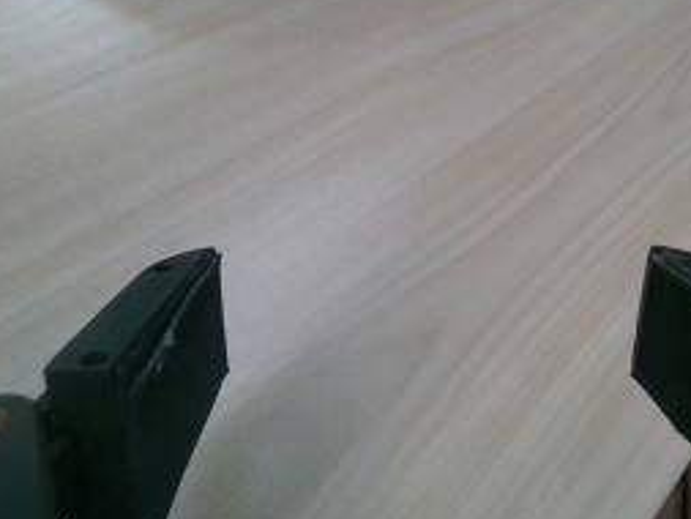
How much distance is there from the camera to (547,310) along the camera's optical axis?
0.551 feet

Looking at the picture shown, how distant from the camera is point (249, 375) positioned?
0.143 meters

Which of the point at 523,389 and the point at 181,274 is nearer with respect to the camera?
the point at 181,274

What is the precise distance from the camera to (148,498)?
0.073 metres

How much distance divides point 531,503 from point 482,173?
0.322ft

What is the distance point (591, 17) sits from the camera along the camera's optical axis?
24.1cm

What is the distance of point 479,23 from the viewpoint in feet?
0.734

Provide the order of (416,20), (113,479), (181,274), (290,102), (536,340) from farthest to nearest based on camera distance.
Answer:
(416,20) > (290,102) > (536,340) > (181,274) > (113,479)

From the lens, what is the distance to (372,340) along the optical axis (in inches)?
6.04

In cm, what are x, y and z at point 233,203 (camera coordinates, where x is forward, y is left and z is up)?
(16.5, 3.1, 1.6)

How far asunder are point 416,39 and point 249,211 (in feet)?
0.318

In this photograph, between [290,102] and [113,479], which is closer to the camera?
[113,479]

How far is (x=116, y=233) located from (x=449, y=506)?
106 mm

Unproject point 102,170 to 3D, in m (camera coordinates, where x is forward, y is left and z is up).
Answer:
(0.162, 0.065, 0.024)

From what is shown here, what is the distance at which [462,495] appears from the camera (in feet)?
0.456

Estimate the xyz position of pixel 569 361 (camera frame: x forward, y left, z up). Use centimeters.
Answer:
(16.1, -6.2, -2.8)

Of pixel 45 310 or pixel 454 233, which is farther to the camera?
pixel 454 233

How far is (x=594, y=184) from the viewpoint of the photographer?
0.195 metres

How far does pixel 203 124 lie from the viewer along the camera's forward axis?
0.576 feet

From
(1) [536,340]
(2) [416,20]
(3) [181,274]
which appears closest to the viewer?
(3) [181,274]

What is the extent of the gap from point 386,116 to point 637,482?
12.7cm

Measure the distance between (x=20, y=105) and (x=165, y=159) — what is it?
0.140 ft

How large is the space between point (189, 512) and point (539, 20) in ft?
0.702
